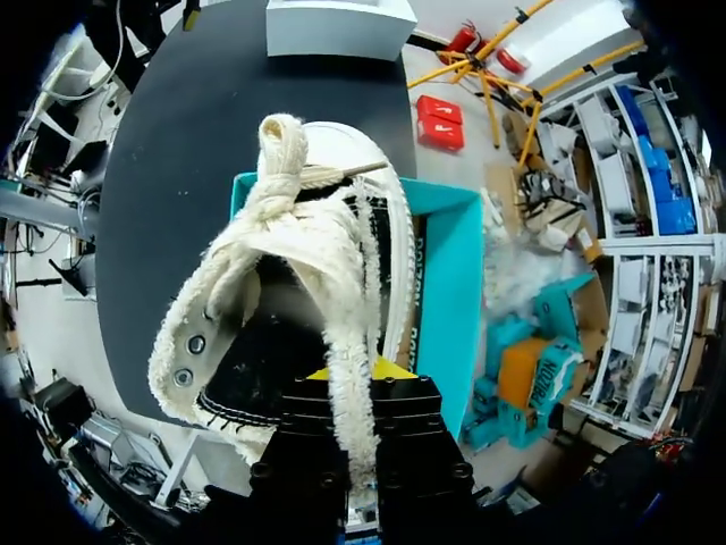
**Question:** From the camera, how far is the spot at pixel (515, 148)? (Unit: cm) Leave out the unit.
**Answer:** 139.5

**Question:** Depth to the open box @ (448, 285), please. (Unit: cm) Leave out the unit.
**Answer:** 32.9

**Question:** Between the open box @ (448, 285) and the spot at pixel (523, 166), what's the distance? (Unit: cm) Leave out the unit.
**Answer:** 175.9

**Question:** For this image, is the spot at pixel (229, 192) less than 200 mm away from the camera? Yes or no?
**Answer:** No.

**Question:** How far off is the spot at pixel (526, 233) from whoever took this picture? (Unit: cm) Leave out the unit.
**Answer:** 130.9

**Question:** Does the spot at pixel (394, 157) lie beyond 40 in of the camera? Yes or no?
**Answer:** No.

